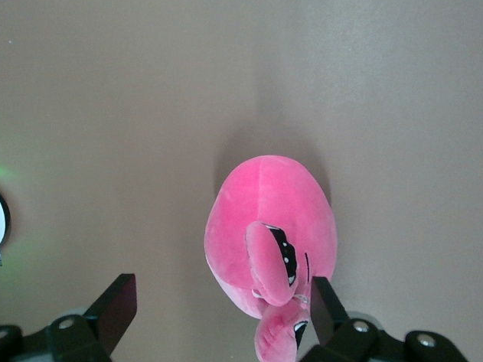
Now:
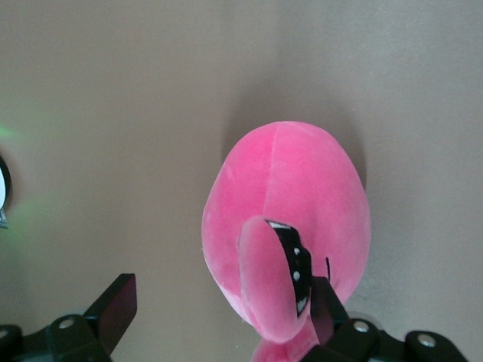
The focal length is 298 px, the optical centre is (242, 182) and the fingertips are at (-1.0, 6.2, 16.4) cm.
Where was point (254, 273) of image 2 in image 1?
[259, 255]
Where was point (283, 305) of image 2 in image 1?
[280, 276]
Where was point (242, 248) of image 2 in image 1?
[249, 241]
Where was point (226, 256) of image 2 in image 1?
[231, 258]
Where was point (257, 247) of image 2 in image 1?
[260, 239]
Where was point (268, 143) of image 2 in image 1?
[256, 172]
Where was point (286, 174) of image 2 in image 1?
[272, 193]
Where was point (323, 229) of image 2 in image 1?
[301, 232]
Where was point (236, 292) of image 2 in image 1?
[239, 285]
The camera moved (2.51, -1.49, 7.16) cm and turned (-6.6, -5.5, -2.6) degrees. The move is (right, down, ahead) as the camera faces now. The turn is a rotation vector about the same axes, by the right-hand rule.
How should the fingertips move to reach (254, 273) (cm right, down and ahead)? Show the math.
Match in image 1: (259, 255)
Lens distortion: small
With the camera's turn undone = (259, 255) rotated by (6.6, 5.5, 2.6) degrees = (285, 221)
Shift in y = 221 - 273 = -52 px
Pixels from centre = 221 - 182 = 39 px
Depth = (focal length × move down - pixels from centre × move ahead) / shift = (298 × (-1.49) - 39 × 7.16) / (-52) = (-444.02 - 279.24) / (-52) = -723.26 / (-52) = 13.9 cm
Right of the camera = (x - centre x) × depth / focal length = (254 - 242) × 13.9 / 298 = 0.6 cm
Down from the camera = (y - centre y) × depth / focal length = (273 - 182) × 13.9 / 298 = 4.2 cm
From the fingertips = (right, down, depth) - fingertips = (0.6, 4.2, 13.9) - (-1.0, 6.2, 16.4) = (1.6, -2.0, -2.5) cm
Between the fingers? no
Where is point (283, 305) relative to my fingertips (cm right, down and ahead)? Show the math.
Match in image 1: (280, 276)
Lens distortion: small
With the camera's turn undone = (280, 276) rotated by (6.6, 5.5, 2.6) degrees = (304, 243)
Shift in y = 243 - 305 = -62 px
Pixels from centre = 243 - 182 = 61 px
Depth = (focal length × move down - pixels from centre × move ahead) / shift = (298 × (-1.49) - 61 × 7.16) / (-62) = (-444.02 - 436.76) / (-62) = -880.78 / (-62) = 14.2 cm
Right of the camera = (x - centre x) × depth / focal length = (283 - 242) × 14.2 / 298 = 2.0 cm
Down from the camera = (y - centre y) × depth / focal length = (305 - 182) × 14.2 / 298 = 5.9 cm
From the fingertips = (right, down, depth) - fingertips = (2.0, 5.9, 14.2) - (-1.0, 6.2, 16.4) = (3.0, -0.3, -2.2) cm
Between the fingers? maybe
